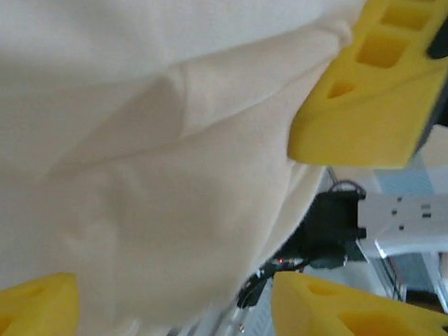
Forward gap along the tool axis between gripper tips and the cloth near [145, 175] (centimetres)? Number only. 1.4
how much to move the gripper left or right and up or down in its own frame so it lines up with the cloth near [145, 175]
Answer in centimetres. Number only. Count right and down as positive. -0.8, -2.6
